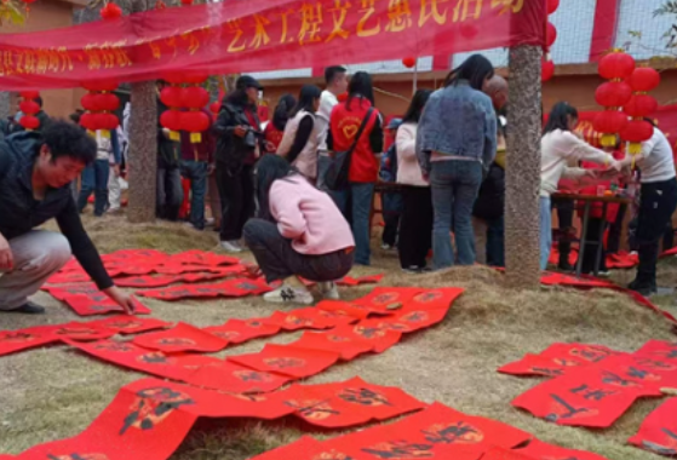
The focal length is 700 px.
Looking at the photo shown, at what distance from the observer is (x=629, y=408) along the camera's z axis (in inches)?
100

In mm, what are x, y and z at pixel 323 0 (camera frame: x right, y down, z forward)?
(-103, -1638, 5052)

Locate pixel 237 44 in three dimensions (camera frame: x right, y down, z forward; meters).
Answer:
(-0.84, -1.55, 5.89)

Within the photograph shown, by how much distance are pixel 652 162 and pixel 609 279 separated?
123 centimetres

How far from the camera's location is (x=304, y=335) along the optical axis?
324 cm

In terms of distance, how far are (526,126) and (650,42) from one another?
5.46 m

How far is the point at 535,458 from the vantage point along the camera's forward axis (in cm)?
191

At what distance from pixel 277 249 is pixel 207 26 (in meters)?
2.94

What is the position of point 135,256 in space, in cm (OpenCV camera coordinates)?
(-162, 21, 558)

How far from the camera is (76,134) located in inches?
117

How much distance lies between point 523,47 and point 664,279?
343 cm

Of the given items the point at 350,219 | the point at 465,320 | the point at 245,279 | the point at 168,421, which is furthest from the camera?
the point at 350,219

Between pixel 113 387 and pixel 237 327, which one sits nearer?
pixel 113 387

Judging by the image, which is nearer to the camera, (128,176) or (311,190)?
(311,190)

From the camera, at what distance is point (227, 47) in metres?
5.98

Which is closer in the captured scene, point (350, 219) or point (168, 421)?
point (168, 421)

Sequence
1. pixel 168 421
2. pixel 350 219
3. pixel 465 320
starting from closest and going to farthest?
pixel 168 421 < pixel 465 320 < pixel 350 219

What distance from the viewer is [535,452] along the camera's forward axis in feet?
6.59

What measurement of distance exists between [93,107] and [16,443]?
5.80m

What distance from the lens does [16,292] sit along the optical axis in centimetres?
348

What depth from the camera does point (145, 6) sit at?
7.15 metres

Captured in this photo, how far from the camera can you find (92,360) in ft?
9.12

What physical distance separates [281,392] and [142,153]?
5.12 meters
